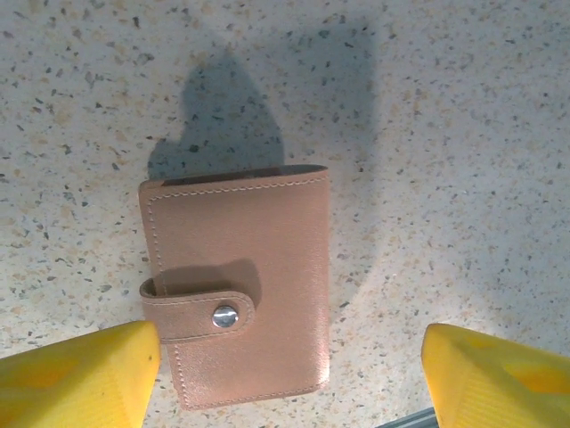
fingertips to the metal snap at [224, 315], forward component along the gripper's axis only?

3.6 cm.

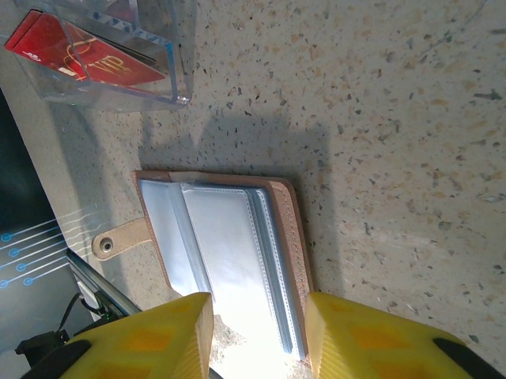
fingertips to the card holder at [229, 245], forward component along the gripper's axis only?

6.5 cm.

